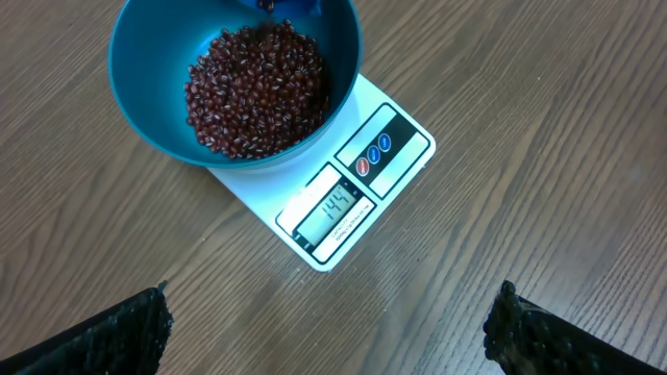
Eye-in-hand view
Query: sideways offset the blue bowl at column 165, row 30 vs gripper
Result: Probably 13.0 centimeters to the left.
Query: wrist camera vertical offset from the tool axis to the blue bowl at column 165, row 30
Result: 6.8 centimeters up.
Query: how much to nudge the hand left or right for the white scale at column 318, row 196
Result: Estimate: 1.4 centimeters to the left.
Query: please estimate depth for the white scale at column 318, row 196
Result: The camera is 28.2 centimeters from the white scale at column 318, row 196.
Query: How far ahead along the tool axis is the blue bowl at column 165, row 30 from the TCP?
Result: It's 21.2 centimeters.
